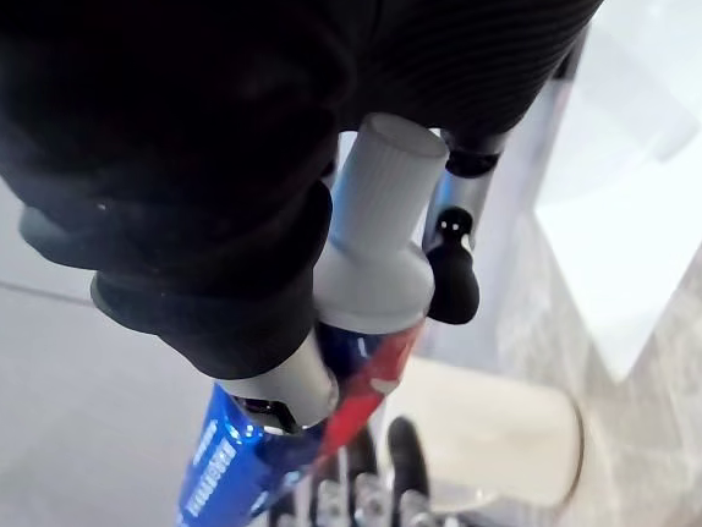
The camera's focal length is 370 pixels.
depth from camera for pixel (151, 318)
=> Around 63mm.
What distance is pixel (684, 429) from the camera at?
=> Around 151mm.
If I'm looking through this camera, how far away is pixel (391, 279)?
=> Around 95mm.
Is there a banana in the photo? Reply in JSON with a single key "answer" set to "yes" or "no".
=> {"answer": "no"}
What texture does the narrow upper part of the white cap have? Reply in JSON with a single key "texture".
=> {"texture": "fine ridges"}
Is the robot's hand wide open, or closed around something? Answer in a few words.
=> Closed around something
